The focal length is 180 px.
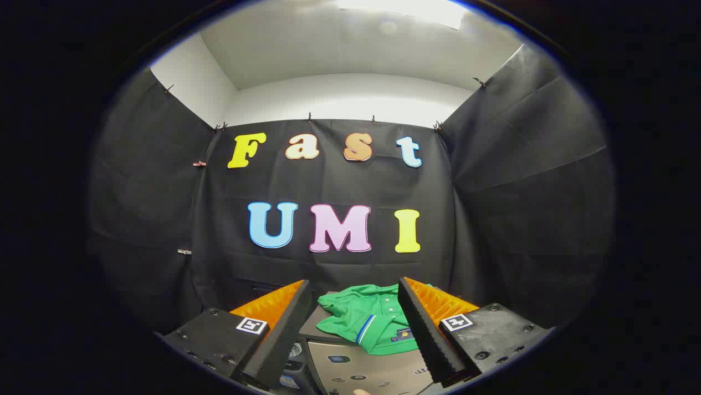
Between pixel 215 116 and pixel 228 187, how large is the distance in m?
1.473

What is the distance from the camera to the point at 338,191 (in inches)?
42.52

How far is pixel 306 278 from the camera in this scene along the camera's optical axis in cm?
87.5

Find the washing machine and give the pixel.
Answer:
(372, 368)

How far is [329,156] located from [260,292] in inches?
38.21

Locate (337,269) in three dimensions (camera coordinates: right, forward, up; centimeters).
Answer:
(-7.1, 91.0, -44.8)

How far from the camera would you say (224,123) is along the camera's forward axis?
3.860 feet

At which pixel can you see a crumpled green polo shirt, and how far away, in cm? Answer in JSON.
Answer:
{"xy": [366, 318], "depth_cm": 29.3}

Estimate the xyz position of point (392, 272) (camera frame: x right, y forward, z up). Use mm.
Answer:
(238, 929, -483)

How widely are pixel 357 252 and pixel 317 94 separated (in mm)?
1875

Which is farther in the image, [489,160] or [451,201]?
[451,201]

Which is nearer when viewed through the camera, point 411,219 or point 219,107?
point 411,219

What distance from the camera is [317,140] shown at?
119.5cm

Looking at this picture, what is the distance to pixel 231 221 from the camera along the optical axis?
93.4 cm

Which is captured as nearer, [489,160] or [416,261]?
[489,160]

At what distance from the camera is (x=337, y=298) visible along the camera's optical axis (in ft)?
1.290

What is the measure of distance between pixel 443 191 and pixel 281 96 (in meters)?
2.037

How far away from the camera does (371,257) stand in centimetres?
95.6

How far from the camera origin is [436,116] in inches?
63.13
